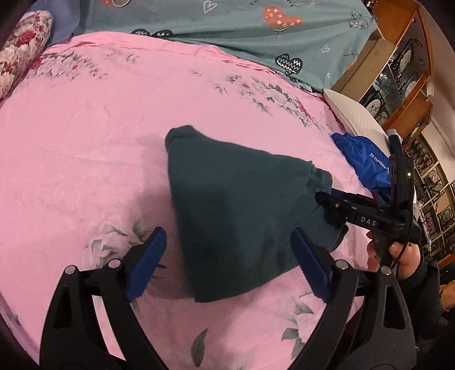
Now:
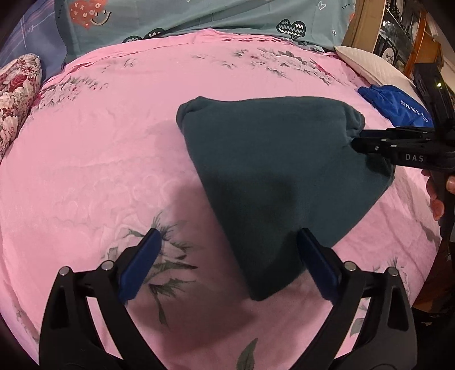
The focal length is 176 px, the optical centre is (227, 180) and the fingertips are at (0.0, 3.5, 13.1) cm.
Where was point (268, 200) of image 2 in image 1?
[229, 231]
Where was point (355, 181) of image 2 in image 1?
[308, 228]
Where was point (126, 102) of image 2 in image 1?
[122, 102]
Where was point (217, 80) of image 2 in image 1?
[206, 104]
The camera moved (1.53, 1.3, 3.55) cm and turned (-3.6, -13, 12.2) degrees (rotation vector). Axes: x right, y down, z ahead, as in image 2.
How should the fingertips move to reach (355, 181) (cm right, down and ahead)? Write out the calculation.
Same point in image 1: (308, 228)
Lens distortion: too large to triangulate
Depth ≈ 14.9 cm
Right of the camera ≈ 13.5 cm
Down from the camera ≈ 0.1 cm
Offset = (right, down, depth) - fingertips = (13.5, 0.1, 14.9) - (0.0, 3.5, 13.1) = (13.5, -3.4, 1.8) cm
Between the fingers? no
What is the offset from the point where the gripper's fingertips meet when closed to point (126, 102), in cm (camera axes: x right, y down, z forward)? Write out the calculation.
Same point in image 1: (122, 102)
Lens distortion: too large to triangulate
Depth ≈ 22.0 cm
Right of the camera ≈ -15.8 cm
Down from the camera ≈ -12.2 cm
Offset = (right, down, depth) - fingertips = (-15.8, -12.2, 22.0) - (0.0, 3.5, 13.1) = (-15.8, -15.7, 8.9) cm
Between the fingers? no
